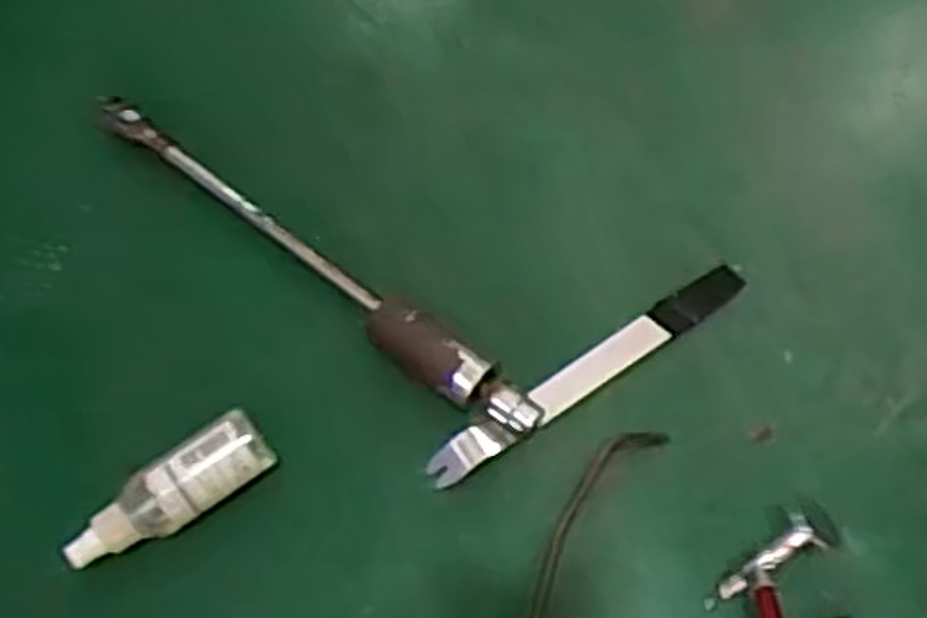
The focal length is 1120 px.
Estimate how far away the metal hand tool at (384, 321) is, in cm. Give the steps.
Opposite edges: (104, 119), (534, 429)
True size across the view ≈ 35.8 cm
Size in the image = √((534 − 104)² + (429 − 119)²) = 530 px
Distance = focal length × true size ÷ size in the image = 1120 × 35.8 ÷ 530 = 75.7 cm
